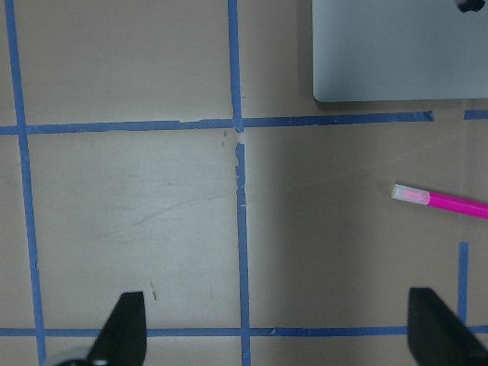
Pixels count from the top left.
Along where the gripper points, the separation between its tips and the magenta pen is twenty-nine centimetres.
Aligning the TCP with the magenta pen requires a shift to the right.
